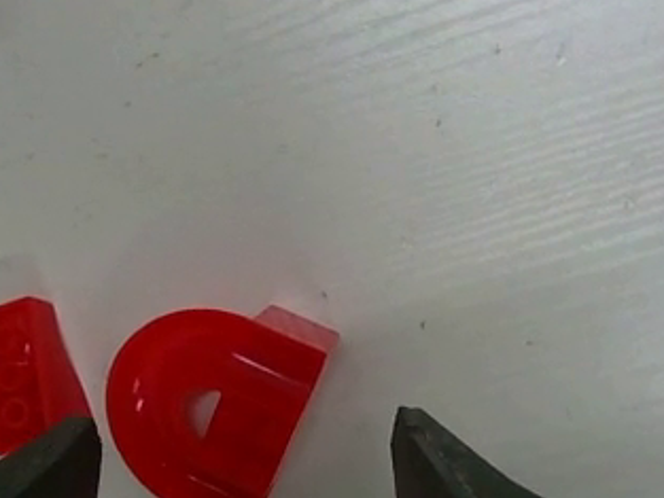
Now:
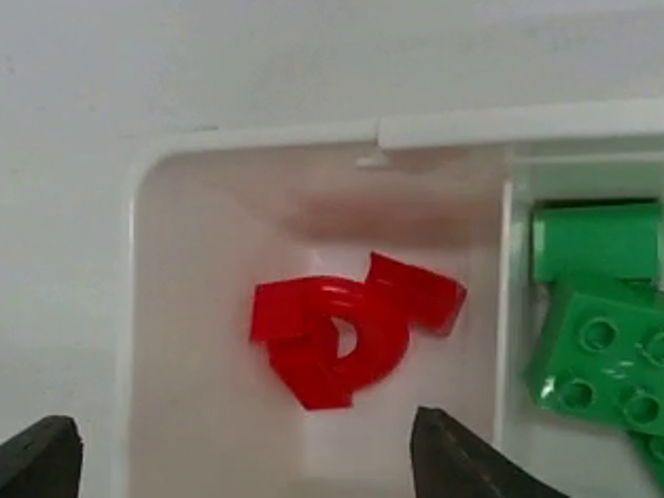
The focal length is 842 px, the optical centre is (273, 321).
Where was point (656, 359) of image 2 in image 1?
out of view
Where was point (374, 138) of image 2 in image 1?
out of view
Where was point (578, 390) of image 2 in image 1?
out of view
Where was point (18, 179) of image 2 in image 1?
out of view
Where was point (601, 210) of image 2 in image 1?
out of view
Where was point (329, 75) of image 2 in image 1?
out of view
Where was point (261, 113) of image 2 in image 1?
out of view
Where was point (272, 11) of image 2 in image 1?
out of view
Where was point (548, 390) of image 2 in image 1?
out of view
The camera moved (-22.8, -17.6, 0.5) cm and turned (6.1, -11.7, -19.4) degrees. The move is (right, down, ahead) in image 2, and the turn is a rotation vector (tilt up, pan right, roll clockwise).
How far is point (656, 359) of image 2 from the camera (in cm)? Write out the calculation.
Same point in image 1: out of view, so can't triangulate
Depth ≈ 19.5 cm
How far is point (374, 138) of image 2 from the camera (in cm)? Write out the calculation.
Same point in image 1: out of view, so can't triangulate
Depth ≈ 17.9 cm
